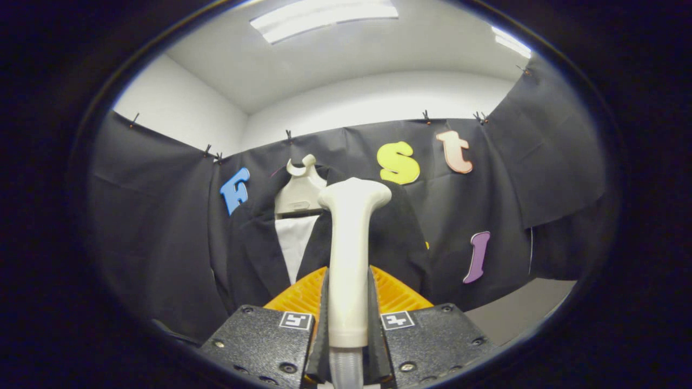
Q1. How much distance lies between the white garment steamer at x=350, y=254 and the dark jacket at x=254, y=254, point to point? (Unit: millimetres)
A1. 228 millimetres

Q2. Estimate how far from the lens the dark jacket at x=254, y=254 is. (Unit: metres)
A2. 0.258 metres

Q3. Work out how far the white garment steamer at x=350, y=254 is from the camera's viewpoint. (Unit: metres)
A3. 0.122 metres

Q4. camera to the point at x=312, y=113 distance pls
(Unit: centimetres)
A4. 123.4 centimetres

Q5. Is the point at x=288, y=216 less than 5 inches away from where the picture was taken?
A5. no

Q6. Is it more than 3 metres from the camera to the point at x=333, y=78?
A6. no

